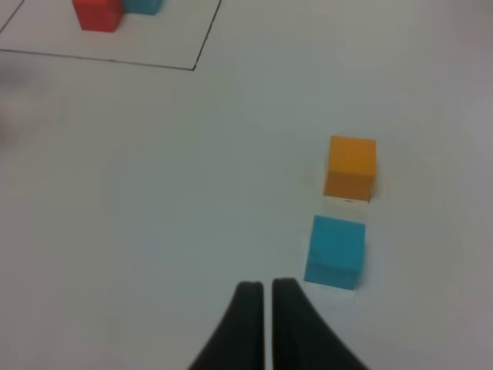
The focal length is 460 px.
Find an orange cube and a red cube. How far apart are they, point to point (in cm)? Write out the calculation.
Orange cube: at (351, 173), depth ≈ 39.3 cm
Red cube: at (100, 15), depth ≈ 53.7 cm
Offset across the image ≈ 31.6 cm
Depth offset = 53.7 - 39.3 = 14.4 cm
Distance = sqrt(offset across the image^2 + depth offset^2) = sqrt(31.6^2 + 14.4^2) = 34.7 cm
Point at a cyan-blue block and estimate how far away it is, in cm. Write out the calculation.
Location: (336, 254)
Edge pixels: (331, 285), (342, 220)
Size in the image = sqrt((342 - 331)^2 + (285 - 220)^2) = 66 px
Real size ≈ 5.3 cm
Depth = focal length * real size / size in the image = 460 * 5.3 / 66 = 36.9 cm
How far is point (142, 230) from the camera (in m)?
0.403
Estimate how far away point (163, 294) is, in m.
0.369
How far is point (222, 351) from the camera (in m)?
0.084
